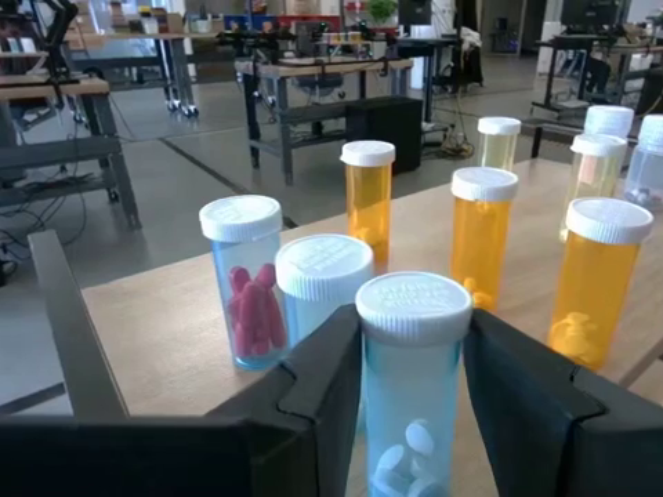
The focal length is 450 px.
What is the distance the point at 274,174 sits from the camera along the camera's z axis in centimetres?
376.7

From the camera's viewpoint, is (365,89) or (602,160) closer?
(602,160)

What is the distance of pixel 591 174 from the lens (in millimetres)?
236

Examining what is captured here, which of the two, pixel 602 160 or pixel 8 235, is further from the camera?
pixel 8 235

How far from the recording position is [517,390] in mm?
73

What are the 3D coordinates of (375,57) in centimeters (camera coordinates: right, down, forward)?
(36.7, -158.7, 369.6)

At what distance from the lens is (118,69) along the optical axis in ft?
17.515

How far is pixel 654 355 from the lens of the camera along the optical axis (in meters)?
0.169

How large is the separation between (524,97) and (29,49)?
4.827m

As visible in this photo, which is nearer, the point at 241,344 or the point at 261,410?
the point at 261,410

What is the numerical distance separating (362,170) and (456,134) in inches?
164.46

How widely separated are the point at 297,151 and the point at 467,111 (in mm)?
1960

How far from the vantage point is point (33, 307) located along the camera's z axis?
82.67 inches

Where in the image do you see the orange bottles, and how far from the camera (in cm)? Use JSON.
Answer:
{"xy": [484, 236], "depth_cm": 18.3}

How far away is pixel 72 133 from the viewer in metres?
3.185

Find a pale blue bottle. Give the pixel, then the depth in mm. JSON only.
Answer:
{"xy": [415, 362], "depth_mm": 94}

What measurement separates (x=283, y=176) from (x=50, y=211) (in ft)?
5.203

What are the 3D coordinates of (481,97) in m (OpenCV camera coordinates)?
(1.811, -1.826, 5.240)

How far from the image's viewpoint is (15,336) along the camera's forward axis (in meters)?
1.912
